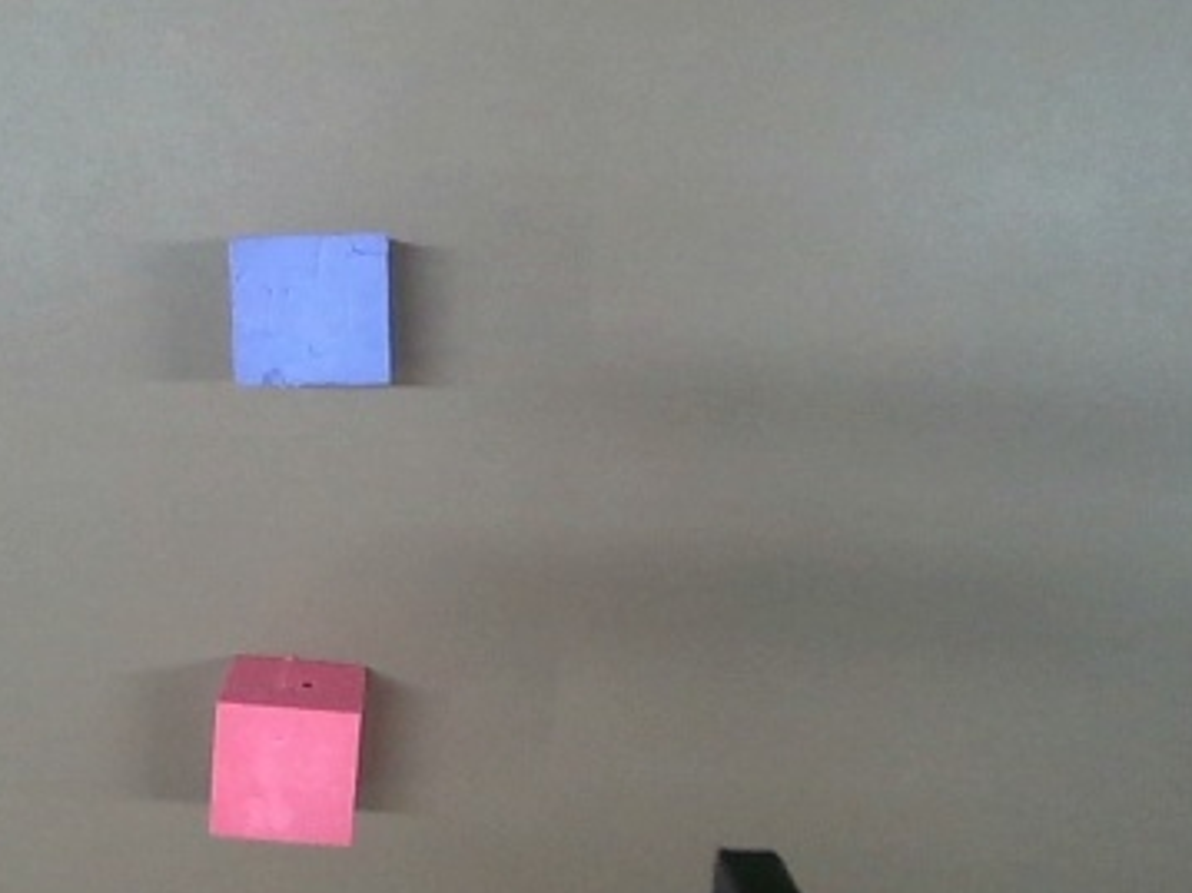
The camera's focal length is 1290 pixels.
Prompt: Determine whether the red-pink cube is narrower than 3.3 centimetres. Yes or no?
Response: no

